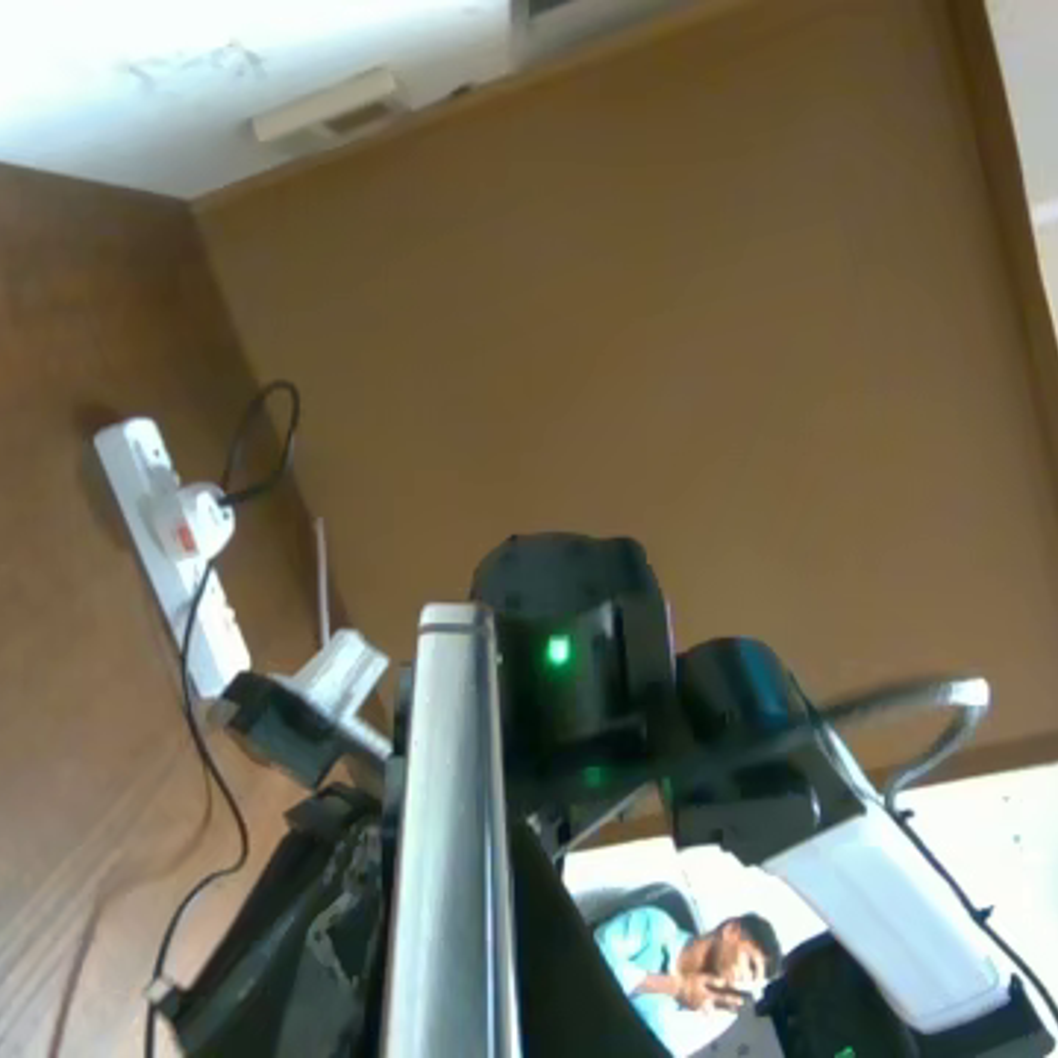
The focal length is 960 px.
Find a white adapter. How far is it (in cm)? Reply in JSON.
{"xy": [180, 524], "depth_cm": 64.5}
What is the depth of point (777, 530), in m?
1.016
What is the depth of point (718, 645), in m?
0.409
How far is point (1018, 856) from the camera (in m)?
2.663
